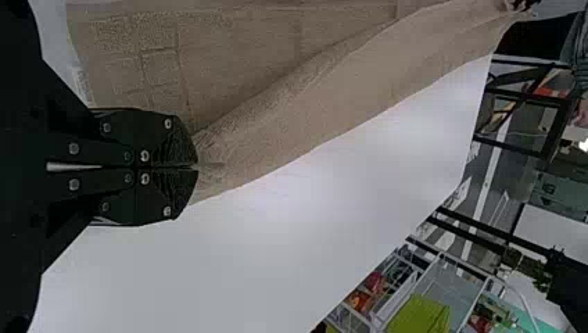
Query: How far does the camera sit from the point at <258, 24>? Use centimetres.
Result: 30
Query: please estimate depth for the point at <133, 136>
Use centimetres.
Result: 16
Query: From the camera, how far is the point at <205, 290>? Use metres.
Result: 0.37
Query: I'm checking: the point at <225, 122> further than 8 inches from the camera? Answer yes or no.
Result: yes
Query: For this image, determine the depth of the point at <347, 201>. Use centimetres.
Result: 53
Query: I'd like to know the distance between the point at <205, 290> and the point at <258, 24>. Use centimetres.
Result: 31
